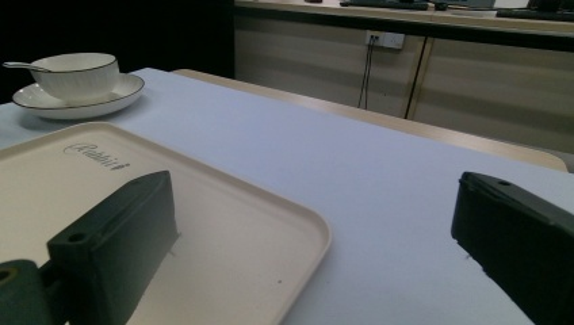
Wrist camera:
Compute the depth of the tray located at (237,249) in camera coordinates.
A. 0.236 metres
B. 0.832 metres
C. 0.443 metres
A
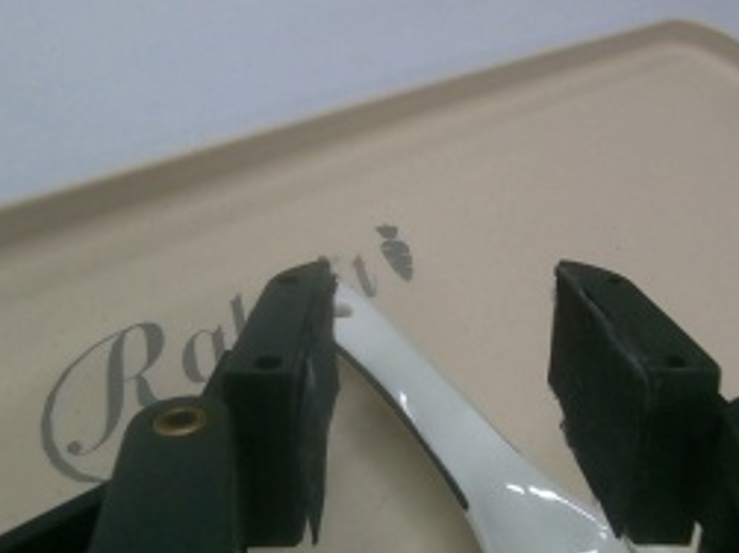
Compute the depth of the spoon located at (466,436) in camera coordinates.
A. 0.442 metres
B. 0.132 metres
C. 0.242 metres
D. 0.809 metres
B
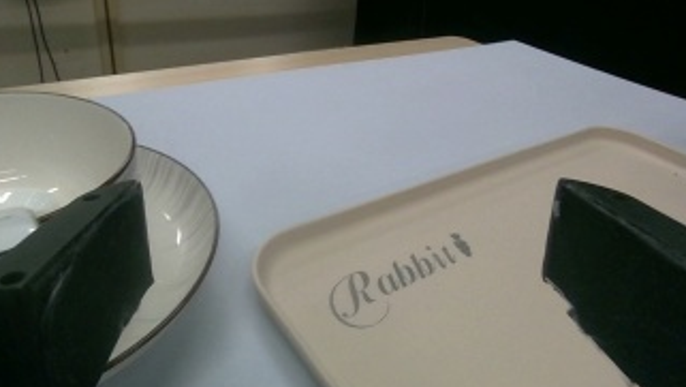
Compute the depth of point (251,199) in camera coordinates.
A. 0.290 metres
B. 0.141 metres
A
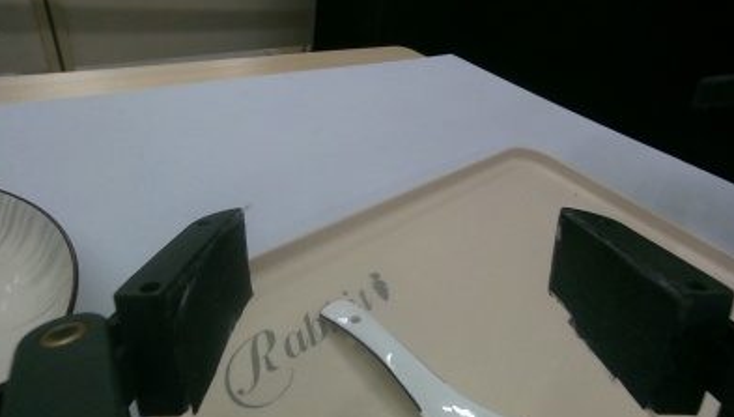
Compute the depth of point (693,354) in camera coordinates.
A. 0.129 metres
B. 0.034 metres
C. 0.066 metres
C
